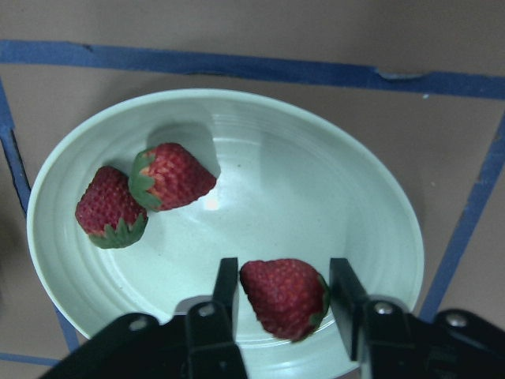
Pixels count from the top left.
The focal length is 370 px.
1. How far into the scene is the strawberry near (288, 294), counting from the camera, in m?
0.130 m
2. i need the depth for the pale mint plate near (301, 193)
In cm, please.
17.8 cm
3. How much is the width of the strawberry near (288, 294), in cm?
2.8 cm
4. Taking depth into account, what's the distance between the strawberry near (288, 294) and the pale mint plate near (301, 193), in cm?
6.0 cm
